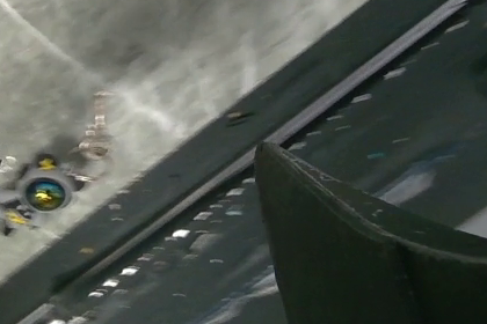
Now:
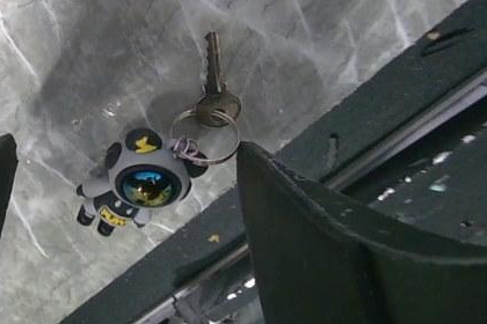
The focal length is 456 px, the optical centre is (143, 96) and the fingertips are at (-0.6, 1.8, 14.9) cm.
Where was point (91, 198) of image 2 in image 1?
out of view
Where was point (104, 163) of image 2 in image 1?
[13, 179]
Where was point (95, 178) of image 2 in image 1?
[4, 189]
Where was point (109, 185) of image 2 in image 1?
[15, 193]
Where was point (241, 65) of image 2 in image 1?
[115, 118]
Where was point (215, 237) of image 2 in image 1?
[85, 250]
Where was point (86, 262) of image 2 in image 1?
out of view
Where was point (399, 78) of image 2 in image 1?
[215, 137]
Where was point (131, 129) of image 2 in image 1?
[37, 154]
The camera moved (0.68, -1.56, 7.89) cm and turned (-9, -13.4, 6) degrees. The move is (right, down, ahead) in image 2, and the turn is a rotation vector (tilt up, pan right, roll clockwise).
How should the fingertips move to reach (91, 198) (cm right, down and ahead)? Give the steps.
Same point in image 1: out of view, so can't triangulate
Depth by eye ≈ 16.7 cm
Right of the camera = (x − centre x) × depth ÷ focal length = (91 − 143) × 16.7 ÷ 456 = -1.9 cm
Down from the camera = (y − centre y) × depth ÷ focal length = (198 − 96) × 16.7 ÷ 456 = 3.7 cm
From the fingertips = (right, down, depth) − fingertips = (-1.9, 3.7, 16.7) − (-0.6, 1.8, 14.9) = (-1.3, 1.9, 1.8) cm
Would closing now pinch that exact spot? no
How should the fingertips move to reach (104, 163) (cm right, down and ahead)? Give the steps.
Same point in image 1: (13, 179)
Lens distortion: small
Without the rotation = (13, 179) rotated by (9, 13.4, -6) degrees = (129, 112)
Shift in y = 112 − 163 = -51 px
Pixels from centre = 112 − 96 = 16 px
Depth = (focal length × move down − pixels from centre × move ahead) ÷ shift = (456 × (-1.56) − 16 × 7.89) ÷ (-51) = (-711.36 − 126.24) ÷ (-51) = -837.6 ÷ (-51) = 16.4 cm
Right of the camera = (x − centre x) × depth ÷ focal length = (104 − 143) × 16.4 ÷ 456 = -1.4 cm
Down from the camera = (y − centre y) × depth ÷ focal length = (163 − 96) × 16.4 ÷ 456 = 2.4 cm
From the fingertips = (right, down, depth) − fingertips = (-1.4, 2.4, 16.4) − (-0.6, 1.8, 14.9) = (-0.8, 0.6, 1.5) cm
Would closing now pinch that exact spot? maybe
